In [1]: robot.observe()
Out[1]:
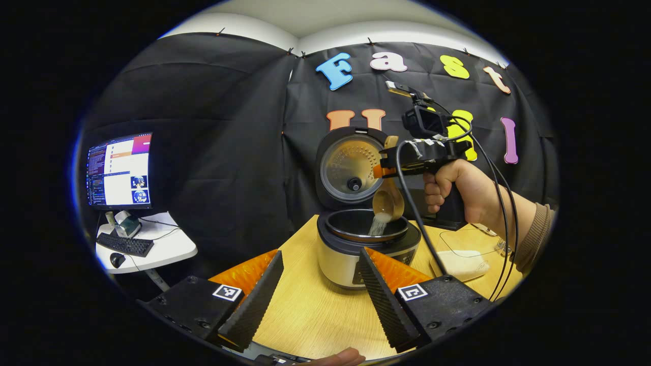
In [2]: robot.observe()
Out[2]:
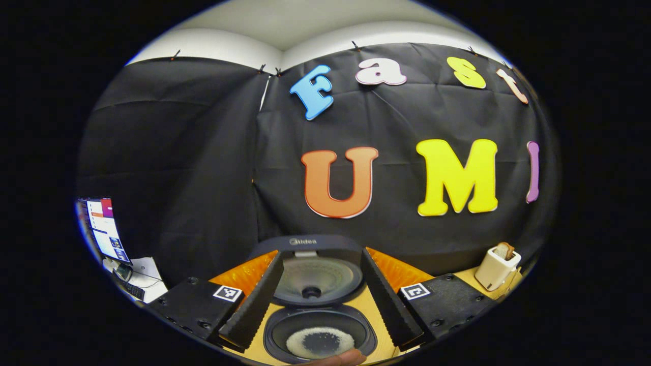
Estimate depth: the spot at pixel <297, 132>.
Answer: 691 mm
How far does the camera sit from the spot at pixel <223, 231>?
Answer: 610 mm
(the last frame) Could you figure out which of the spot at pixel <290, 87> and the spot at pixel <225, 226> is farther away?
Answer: The spot at pixel <290, 87>
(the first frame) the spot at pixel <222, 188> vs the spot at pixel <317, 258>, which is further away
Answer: The spot at pixel <222, 188>
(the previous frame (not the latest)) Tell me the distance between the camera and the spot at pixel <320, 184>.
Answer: 410 mm
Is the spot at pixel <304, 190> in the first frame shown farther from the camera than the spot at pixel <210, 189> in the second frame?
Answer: Yes
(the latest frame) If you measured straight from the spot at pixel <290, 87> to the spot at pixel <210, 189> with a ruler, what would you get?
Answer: 715 mm
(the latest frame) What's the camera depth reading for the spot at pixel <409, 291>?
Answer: 61 mm
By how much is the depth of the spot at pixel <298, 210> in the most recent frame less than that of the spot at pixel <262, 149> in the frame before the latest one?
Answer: 166 mm
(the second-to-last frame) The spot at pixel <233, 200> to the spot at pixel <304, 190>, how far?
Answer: 395 mm
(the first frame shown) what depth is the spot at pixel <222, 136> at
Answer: 650 mm
